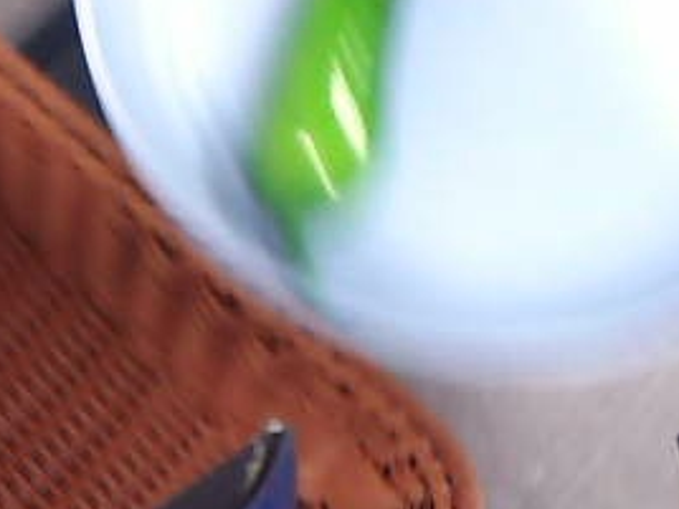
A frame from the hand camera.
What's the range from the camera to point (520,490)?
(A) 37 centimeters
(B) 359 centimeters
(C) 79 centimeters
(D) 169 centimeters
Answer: (A)
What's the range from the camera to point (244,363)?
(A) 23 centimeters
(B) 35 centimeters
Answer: (B)
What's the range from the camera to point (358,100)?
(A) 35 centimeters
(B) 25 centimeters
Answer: (B)
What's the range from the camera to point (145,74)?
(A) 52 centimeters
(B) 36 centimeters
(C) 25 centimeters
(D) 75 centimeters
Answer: (C)
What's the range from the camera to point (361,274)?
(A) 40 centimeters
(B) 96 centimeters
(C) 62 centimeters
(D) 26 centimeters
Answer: (D)
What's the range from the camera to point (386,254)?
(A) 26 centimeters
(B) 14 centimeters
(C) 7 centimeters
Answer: (A)
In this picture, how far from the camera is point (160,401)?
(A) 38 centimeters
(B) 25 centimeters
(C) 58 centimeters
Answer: (A)
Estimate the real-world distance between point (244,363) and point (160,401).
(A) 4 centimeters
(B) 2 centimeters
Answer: (A)
